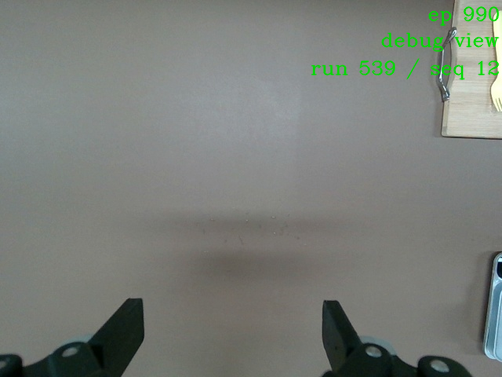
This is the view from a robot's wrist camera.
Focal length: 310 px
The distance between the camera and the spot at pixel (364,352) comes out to 10.4 cm.
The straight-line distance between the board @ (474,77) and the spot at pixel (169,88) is 51.6 cm.
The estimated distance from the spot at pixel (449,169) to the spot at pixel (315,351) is 41.7 cm.
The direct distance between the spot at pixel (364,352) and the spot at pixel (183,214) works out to 47.5 cm.
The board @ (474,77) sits 50.8 cm from the camera.
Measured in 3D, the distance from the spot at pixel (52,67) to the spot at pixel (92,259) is 34.4 cm.
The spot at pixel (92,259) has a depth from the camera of 56.1 cm.
